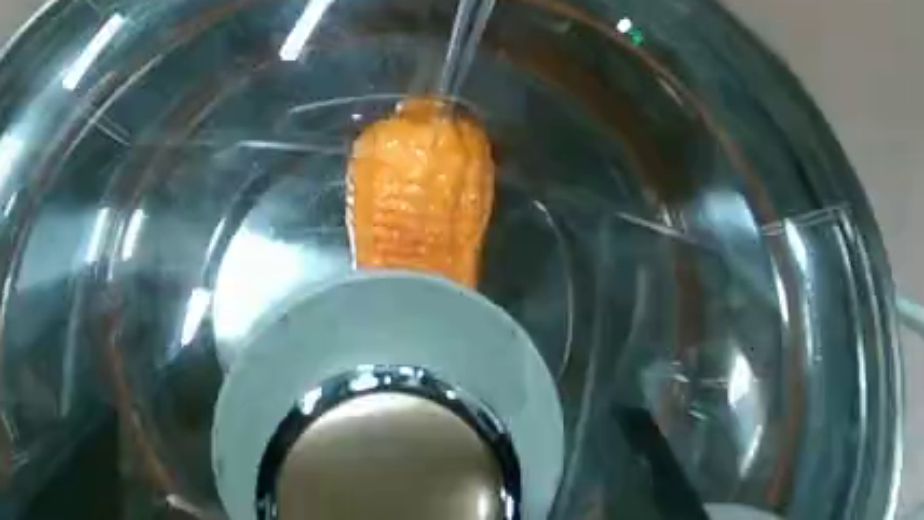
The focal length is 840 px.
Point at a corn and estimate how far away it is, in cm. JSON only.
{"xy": [417, 188], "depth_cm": 21.7}
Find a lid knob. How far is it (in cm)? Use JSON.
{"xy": [389, 469], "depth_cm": 11.8}
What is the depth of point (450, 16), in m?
0.200
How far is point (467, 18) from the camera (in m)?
0.200
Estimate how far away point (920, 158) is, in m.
0.335
